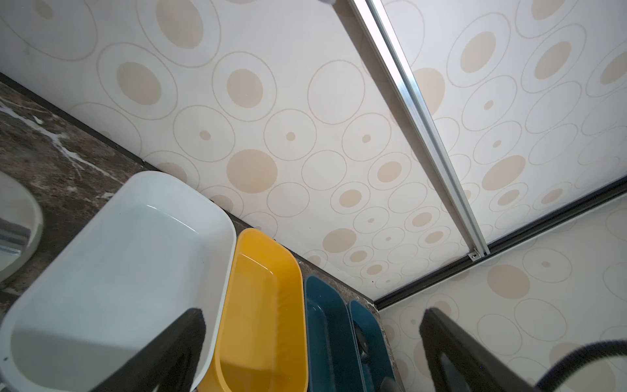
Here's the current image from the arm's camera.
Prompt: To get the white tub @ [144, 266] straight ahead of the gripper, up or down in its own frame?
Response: Shift down.

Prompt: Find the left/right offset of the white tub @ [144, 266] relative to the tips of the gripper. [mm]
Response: Maybe 225 mm left.

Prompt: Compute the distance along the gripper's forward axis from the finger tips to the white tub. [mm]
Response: Close to 162 mm.

